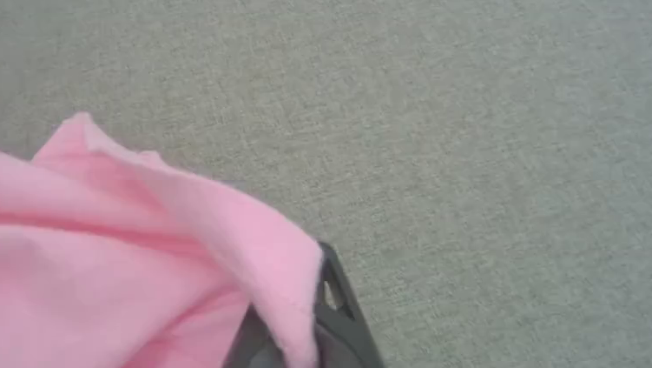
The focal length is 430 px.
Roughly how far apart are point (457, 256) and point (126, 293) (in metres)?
0.123

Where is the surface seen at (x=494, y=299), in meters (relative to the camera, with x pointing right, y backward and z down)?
(0.060, -0.156, 0.041)

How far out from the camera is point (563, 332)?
5.92 inches

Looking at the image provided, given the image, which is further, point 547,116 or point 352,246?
point 547,116

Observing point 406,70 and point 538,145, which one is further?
point 406,70

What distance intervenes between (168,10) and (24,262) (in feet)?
0.523

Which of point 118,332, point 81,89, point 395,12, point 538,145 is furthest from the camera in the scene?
point 395,12

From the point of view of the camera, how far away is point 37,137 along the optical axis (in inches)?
7.69

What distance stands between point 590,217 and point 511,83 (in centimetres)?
7.0

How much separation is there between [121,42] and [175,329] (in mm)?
162

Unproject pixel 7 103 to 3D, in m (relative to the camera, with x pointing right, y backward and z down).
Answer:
(-0.164, -0.209, -0.042)

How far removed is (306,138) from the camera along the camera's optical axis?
0.190m

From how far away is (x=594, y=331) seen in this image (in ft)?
0.494

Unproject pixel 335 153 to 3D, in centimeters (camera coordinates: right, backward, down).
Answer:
(0.4, -18.6, -1.3)

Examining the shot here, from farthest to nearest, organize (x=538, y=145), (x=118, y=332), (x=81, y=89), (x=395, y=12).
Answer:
(x=395, y=12), (x=81, y=89), (x=538, y=145), (x=118, y=332)

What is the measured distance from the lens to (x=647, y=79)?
203mm

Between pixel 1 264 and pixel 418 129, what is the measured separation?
17.8 centimetres

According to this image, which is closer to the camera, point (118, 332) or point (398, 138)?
point (118, 332)

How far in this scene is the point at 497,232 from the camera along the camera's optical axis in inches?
6.64

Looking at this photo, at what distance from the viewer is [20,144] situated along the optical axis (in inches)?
7.60

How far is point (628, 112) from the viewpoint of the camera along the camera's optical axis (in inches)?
7.68

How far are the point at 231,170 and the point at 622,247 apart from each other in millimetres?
154

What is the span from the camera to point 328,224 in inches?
6.66
